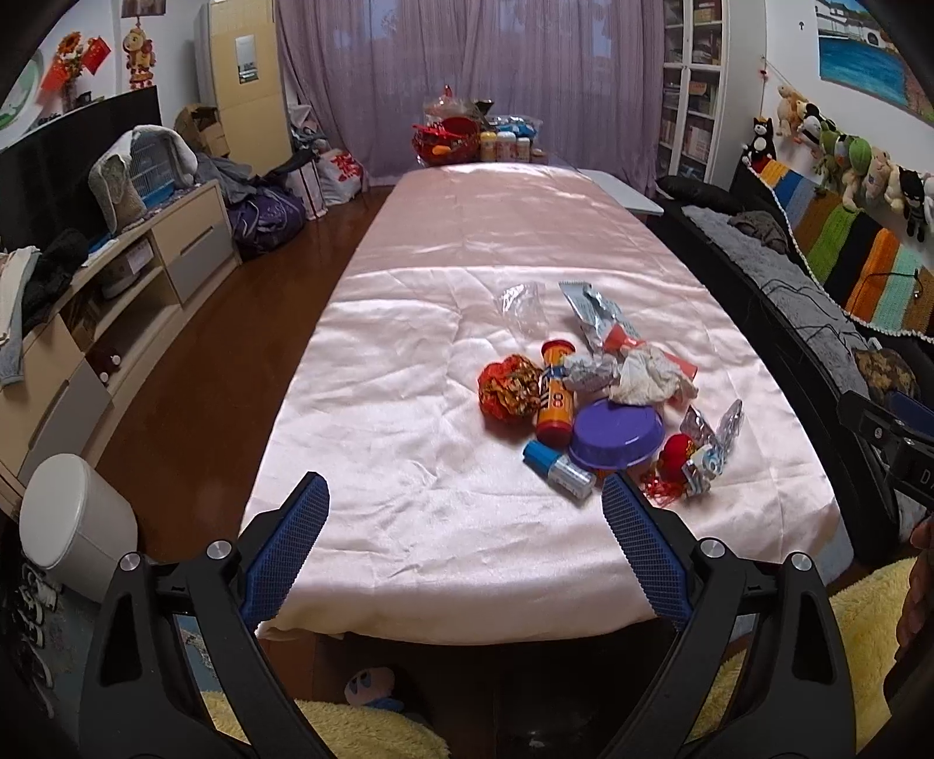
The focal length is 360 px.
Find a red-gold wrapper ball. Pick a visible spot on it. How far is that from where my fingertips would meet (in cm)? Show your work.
Where the fingertips would meet: pixel (467, 469), depth ≈ 13.1 cm
Red-gold wrapper ball: pixel (508, 386), depth ≈ 26.7 cm
Forward = object depth − fingertip depth = 26.7 − 13.1 = 13.6 cm
Right of the fingertips ≈ 3.1 cm
Down from the fingertips ≈ -2.7 cm
Total distance = √(forward² + right² + down²) = √(13.6² + 3.1² + (-2.7)²) = 14.2 cm
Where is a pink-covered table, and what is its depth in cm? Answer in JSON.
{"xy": [408, 327], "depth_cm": 37.8}
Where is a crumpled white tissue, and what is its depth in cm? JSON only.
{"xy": [648, 379], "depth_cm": 25.1}
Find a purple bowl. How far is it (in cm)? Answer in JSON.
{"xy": [616, 435], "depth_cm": 23.5}
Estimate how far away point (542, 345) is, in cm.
35.0
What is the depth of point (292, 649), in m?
0.424
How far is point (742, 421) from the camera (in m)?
0.273
